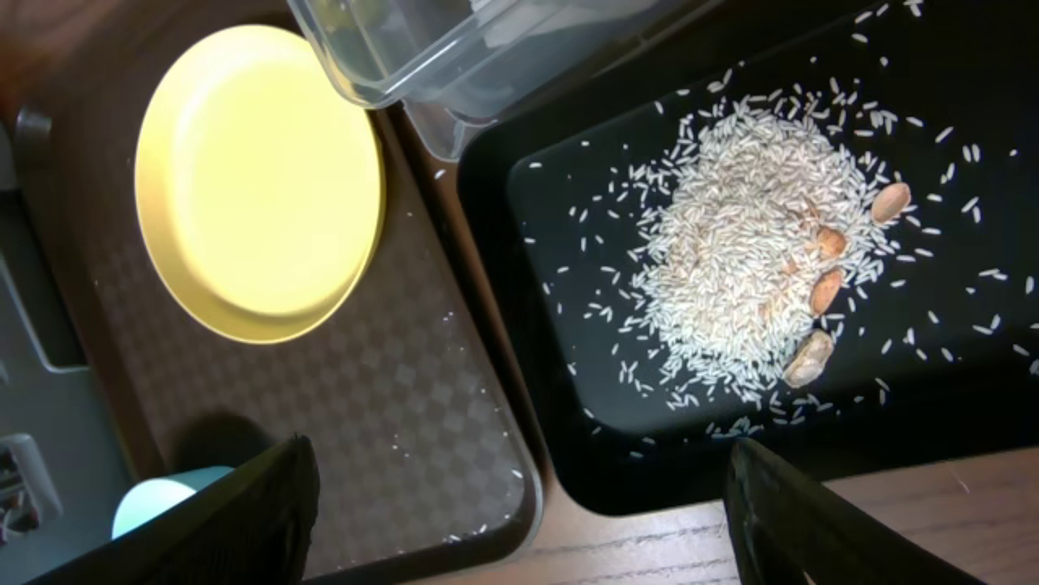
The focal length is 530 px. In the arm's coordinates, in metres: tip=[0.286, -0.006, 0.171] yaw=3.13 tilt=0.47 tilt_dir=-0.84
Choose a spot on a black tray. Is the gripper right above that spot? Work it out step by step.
Black tray: at (958, 78)
Where the gripper would land: (632, 330)
Error right in the image ≈ 0.128 m
Error up in the image ≈ 0.109 m
Image right, in the arm's axes = (cos(yaw), sin(yaw)) = (cos(3.13), sin(3.13)) = (-1.000, 0.012)
Image up, in the arm's axes = (-sin(yaw), cos(yaw)) = (-0.012, -1.000)
Move = error right * image right + error up * image up = 0.128 * (-1.000, 0.012) + 0.109 * (-0.012, -1.000) = (-0.129, -0.107) m
Goal = tip + move = (0.286, -0.006) + (-0.129, -0.107) = (0.157, -0.113) m
Length of the move = sqrt((-0.129)^2 + (-0.107)^2) = 0.168 m
Lined up (within 0.02 m)? 0.168 >= 0.02, so no
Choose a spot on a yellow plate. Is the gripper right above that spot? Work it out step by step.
Yellow plate: at (257, 177)
Where the gripper would land: (632, 330)
Error right in the image ≈ -0.231 m
Error up in the image ≈ 0.083 m
Image right, in the arm's axes = (cos(yaw), sin(yaw)) = (cos(3.13), sin(3.13)) = (-1.000, 0.012)
Image up, in the arm's axes = (-sin(yaw), cos(yaw)) = (-0.012, -1.000)
Move = error right * image right + error up * image up = -0.231 * (-1.000, 0.012) + 0.083 * (-0.012, -1.000) = (0.230, -0.086) m
Goal = tip + move = (0.286, -0.006) + (0.230, -0.086) = (0.516, -0.092) m
Length of the move = sqrt(0.230^2 + (-0.086)^2) = 0.246 m
Lined up (within 0.02 m)? 0.246 >= 0.02, so no
